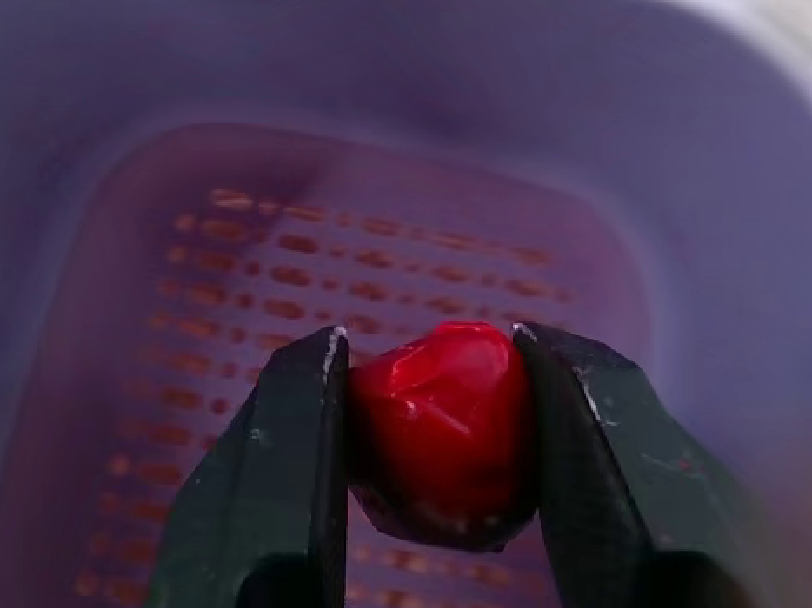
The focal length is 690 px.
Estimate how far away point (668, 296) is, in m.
0.16
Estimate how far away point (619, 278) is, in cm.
16.0
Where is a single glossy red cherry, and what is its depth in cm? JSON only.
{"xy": [440, 426], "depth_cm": 7.9}
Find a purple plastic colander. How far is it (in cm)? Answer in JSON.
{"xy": [39, 308], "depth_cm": 14.8}
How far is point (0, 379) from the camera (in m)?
0.14
